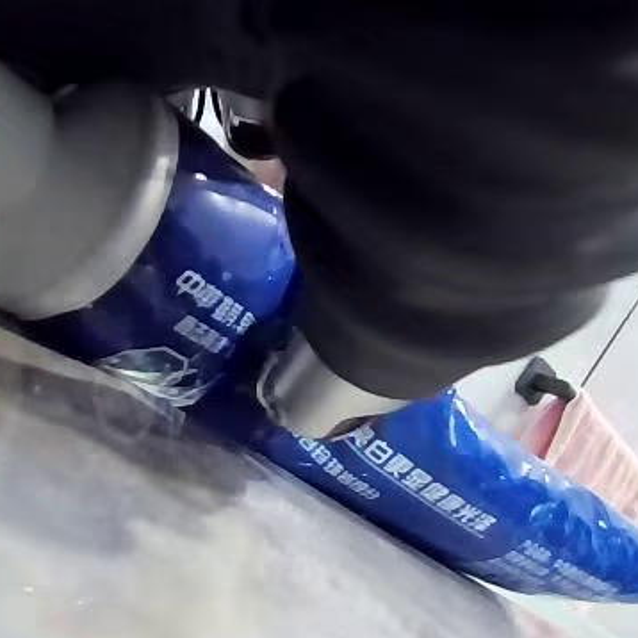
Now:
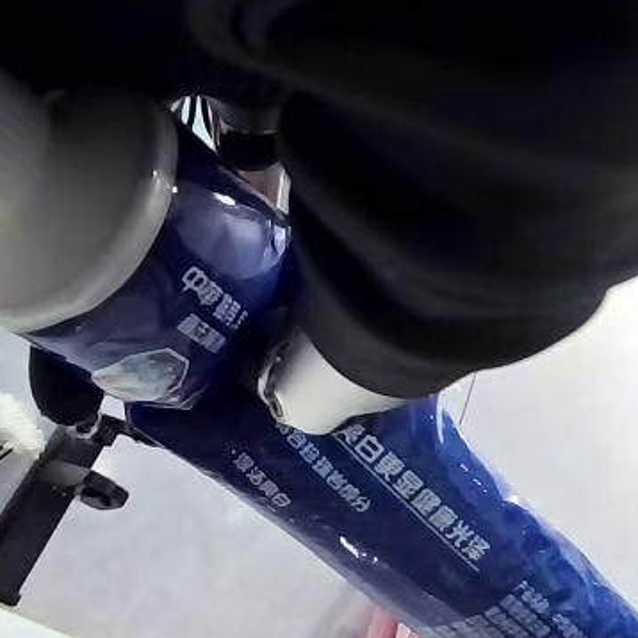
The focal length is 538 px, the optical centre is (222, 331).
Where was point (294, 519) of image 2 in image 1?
moved
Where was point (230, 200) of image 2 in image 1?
moved
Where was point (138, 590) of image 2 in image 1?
hidden
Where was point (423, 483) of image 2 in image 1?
moved
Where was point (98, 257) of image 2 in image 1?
moved
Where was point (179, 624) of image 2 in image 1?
hidden
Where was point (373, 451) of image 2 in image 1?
moved
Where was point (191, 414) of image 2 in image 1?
on the gripper
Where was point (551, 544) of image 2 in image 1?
moved
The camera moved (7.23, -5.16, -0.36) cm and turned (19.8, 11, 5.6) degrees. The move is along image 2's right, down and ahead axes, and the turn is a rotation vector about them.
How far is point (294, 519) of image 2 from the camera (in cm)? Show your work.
Same point in image 1: it moved, so can't triangulate
Estimated depth ≈ 12.3 cm
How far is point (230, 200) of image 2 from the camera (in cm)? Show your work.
Same point in image 1: it moved, so can't triangulate
Estimated depth ≈ 8.9 cm
